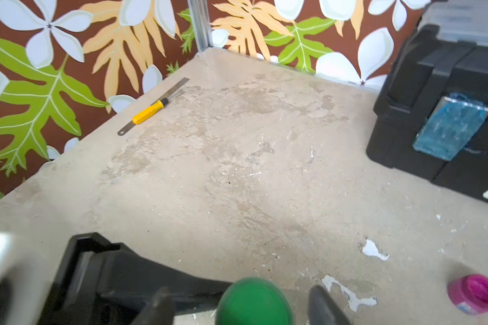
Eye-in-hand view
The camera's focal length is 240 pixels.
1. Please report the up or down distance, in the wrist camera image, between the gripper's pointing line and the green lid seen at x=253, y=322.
0.6 cm down
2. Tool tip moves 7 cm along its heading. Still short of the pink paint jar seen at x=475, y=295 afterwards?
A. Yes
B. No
A
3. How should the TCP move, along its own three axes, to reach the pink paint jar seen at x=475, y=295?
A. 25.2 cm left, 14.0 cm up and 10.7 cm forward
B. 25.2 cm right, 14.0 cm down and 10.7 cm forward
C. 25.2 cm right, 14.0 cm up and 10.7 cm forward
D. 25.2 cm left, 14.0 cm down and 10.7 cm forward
B
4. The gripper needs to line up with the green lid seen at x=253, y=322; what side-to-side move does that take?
0.5 cm right
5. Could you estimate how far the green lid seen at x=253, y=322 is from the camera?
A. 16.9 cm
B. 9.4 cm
B
